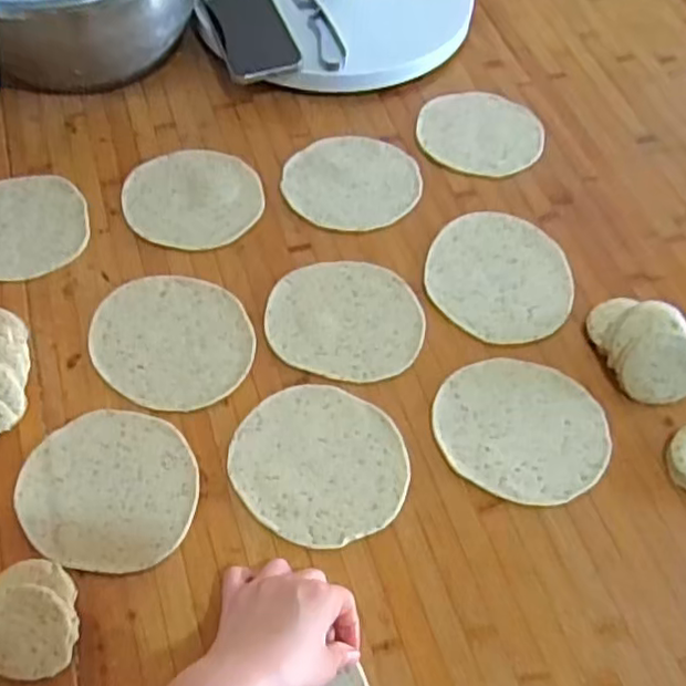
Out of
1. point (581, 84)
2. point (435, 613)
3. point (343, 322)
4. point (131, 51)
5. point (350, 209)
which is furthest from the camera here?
point (581, 84)

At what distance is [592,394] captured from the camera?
1.905ft

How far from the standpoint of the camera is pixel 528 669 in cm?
44.7

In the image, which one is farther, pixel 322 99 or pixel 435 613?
pixel 322 99

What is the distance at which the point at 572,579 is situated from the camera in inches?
19.20

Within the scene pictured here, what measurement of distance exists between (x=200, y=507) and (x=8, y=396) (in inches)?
7.08

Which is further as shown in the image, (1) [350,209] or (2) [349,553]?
(1) [350,209]

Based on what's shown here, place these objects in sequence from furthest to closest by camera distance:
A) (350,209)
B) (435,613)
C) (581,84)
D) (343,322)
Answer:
(581,84) > (350,209) > (343,322) > (435,613)

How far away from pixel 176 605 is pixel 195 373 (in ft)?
0.640

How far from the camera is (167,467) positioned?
1.689 ft

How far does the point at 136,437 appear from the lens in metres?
0.528

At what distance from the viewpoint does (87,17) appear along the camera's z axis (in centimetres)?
72.7

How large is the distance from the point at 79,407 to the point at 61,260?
0.530 ft

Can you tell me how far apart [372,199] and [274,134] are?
0.441ft

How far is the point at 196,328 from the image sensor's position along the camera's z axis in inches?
23.48

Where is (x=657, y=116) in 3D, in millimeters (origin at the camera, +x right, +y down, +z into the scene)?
(335, -235, 811)

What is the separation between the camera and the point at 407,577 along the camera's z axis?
47.8cm

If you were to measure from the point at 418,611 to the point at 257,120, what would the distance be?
1.751ft

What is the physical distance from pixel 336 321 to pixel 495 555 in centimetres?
24.0

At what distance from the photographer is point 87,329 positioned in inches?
23.29

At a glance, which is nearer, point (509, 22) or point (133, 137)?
point (133, 137)

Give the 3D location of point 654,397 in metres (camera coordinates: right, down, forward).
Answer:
(0.251, 0.048, 0.575)

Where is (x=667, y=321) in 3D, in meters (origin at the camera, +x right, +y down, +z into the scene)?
(0.262, -0.013, 0.586)
